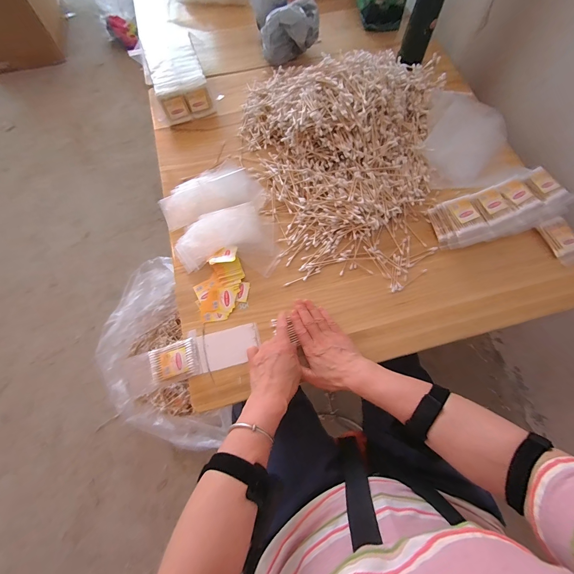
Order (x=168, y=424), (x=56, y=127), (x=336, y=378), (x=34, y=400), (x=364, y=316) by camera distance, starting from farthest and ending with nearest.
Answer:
(x=56, y=127) > (x=34, y=400) > (x=168, y=424) > (x=364, y=316) > (x=336, y=378)

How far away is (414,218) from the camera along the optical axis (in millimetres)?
556

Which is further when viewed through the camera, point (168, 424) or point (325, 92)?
point (168, 424)

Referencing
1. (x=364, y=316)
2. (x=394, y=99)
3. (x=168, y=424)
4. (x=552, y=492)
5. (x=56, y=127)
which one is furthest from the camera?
(x=56, y=127)

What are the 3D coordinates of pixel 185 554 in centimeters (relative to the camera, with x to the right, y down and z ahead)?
(-9.1, 24.0, 25.5)

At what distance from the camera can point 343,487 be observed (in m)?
0.378

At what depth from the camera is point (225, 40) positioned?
86.5 cm

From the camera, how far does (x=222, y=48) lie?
0.880 m

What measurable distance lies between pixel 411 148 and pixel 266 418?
0.570 meters

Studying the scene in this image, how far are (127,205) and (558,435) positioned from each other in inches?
67.06

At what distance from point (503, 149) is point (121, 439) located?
49.67 inches

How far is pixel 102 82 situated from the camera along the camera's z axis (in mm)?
1472

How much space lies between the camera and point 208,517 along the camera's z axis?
0.918 feet

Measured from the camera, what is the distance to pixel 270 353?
1.389 feet

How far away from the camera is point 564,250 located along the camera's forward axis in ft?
1.598

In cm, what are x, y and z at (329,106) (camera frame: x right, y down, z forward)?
(8.1, -34.3, 53.9)

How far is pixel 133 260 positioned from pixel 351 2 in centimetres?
114.6

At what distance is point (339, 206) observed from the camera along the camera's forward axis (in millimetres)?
537

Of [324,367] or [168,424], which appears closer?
[324,367]

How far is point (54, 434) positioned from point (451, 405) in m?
1.195

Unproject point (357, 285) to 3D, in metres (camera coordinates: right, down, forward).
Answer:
(0.128, -0.002, 0.518)

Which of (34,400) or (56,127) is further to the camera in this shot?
(56,127)

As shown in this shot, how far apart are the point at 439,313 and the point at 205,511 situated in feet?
1.465
